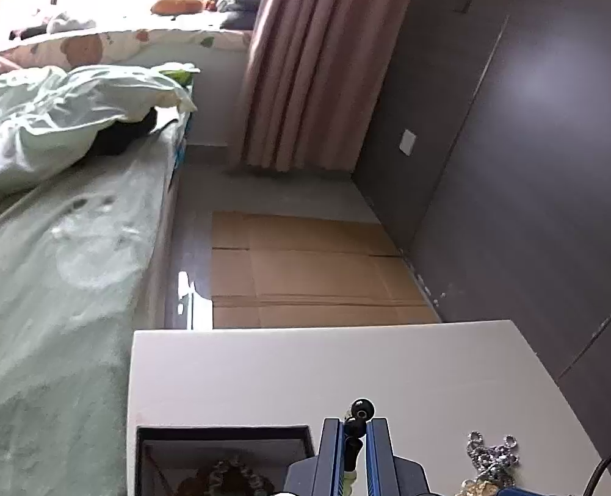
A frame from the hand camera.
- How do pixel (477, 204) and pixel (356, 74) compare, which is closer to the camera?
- pixel (477, 204)
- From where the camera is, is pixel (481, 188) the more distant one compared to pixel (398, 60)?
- no
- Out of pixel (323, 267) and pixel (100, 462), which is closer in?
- pixel (100, 462)
